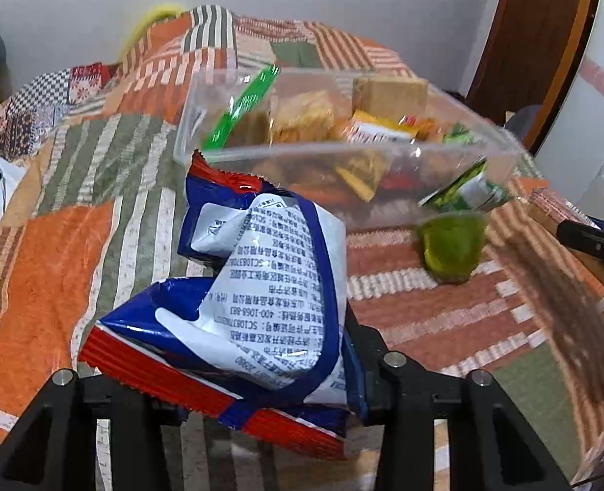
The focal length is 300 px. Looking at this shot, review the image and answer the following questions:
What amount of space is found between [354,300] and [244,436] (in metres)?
0.101

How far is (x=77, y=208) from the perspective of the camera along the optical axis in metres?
0.201

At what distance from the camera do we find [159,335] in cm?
6.2

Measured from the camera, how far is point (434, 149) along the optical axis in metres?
0.172

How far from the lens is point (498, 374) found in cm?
14.0

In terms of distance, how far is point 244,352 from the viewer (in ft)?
0.222

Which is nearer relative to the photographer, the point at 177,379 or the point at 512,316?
the point at 177,379

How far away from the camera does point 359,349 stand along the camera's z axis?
88 millimetres

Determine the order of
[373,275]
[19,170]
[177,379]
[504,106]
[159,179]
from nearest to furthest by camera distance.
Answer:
[177,379]
[373,275]
[159,179]
[19,170]
[504,106]

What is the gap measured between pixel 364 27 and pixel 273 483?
6.295 feet

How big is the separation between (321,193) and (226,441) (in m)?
0.146

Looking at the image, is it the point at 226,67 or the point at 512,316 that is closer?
the point at 512,316

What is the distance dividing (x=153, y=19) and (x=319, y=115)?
1426 mm

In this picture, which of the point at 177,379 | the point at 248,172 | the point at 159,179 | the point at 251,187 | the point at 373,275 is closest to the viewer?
the point at 177,379

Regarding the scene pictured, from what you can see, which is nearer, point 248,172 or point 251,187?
point 251,187

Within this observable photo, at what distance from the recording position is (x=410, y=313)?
0.580ft

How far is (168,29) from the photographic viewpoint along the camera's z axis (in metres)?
0.539

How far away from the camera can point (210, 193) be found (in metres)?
0.102

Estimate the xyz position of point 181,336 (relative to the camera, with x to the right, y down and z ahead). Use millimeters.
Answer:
(-27, 21, 64)

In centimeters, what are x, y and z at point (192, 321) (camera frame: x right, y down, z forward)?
(-2.7, 1.9, 7.0)

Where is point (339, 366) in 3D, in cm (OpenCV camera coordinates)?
(1.1, 3.4, 8.1)

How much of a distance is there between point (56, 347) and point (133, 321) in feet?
0.438

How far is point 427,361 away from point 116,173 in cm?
27.4
